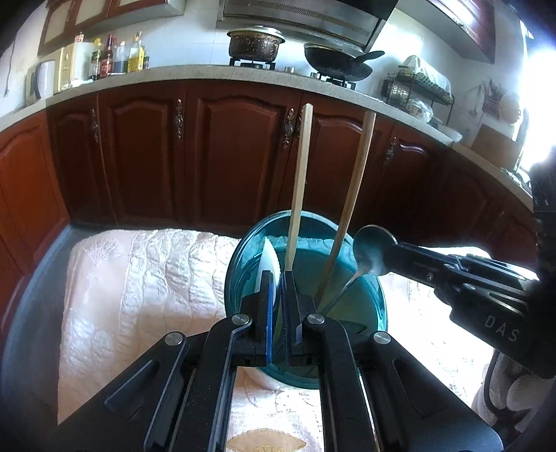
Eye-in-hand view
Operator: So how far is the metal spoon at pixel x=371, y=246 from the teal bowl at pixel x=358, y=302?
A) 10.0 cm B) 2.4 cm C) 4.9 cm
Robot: C)
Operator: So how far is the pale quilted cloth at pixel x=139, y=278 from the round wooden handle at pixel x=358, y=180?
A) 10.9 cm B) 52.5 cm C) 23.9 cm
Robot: C)
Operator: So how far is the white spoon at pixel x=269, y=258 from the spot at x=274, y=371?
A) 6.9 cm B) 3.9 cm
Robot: A)
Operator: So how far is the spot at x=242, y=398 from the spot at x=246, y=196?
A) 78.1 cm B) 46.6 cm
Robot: A)
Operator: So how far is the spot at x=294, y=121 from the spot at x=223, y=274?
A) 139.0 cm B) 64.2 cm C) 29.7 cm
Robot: B)
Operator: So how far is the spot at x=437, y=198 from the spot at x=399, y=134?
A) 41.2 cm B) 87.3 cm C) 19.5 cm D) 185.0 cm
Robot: A)
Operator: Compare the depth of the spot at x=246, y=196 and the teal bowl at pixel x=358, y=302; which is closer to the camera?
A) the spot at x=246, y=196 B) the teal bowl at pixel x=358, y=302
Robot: B)
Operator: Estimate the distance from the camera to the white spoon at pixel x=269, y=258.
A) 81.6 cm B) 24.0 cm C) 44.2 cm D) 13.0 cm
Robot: D)
